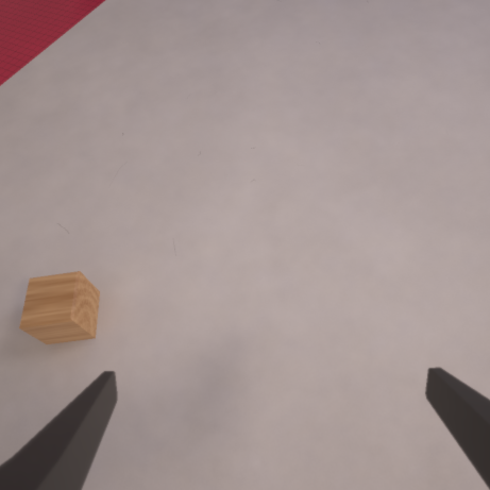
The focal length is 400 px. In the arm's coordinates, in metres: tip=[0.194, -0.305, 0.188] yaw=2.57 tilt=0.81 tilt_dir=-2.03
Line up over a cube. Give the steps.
Cube: at (61, 308)
Where the gripper would land if it went straight down: (279, 429)
Gap right in the picture ~ -0.115 m
Gap up in the picture ~ 0.060 m
Picture right, in the arm's axes = (cos(yaw), sin(yaw)) = (cos(2.57), sin(2.57)) = (-0.841, 0.541)
Picture up, in the arm's axes = (-sin(yaw), cos(yaw)) = (-0.541, -0.841)
Move = gap right * picture right + gap up * picture up = -0.115 * (-0.841, 0.541) + 0.060 * (-0.541, -0.841) = (0.064, -0.113) m
New position = tip + move = (0.194, -0.305) + (0.064, -0.113) = (0.258, -0.418) m
Distance to move = sqrt(0.064**2 + (-0.113)**2) = 0.130 m
Lined up before moving (within 0.02 m)? 0.130 >= 0.02, so no
